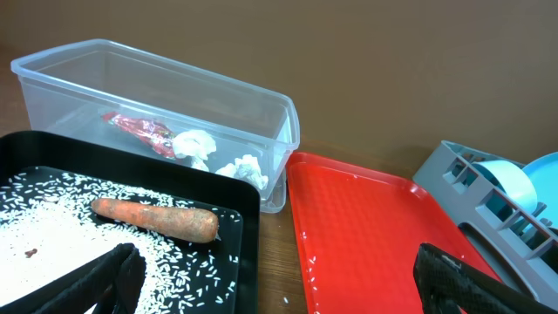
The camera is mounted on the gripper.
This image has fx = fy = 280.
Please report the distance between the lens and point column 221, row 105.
48.4 centimeters
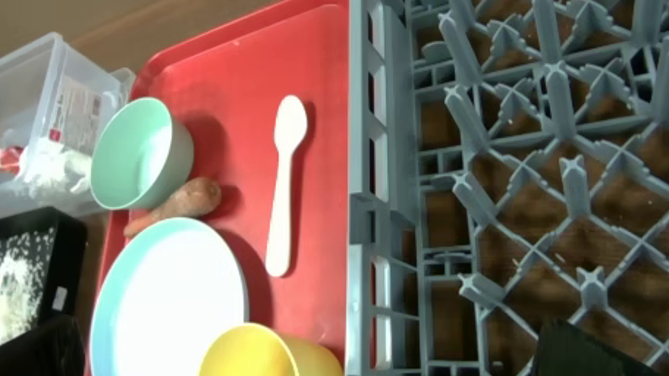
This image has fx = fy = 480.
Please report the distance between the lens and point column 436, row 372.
30.6 centimeters
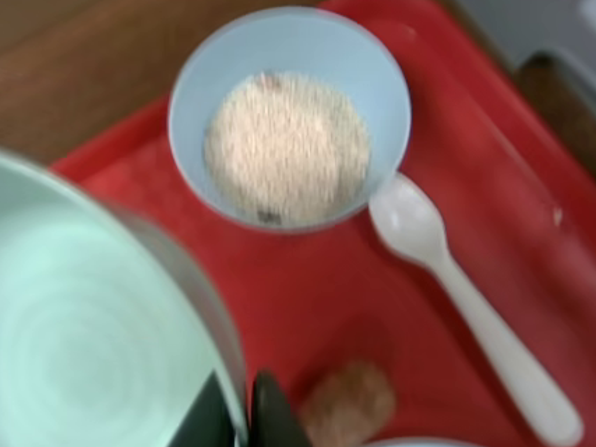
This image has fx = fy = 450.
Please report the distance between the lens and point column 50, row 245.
11.3 centimeters
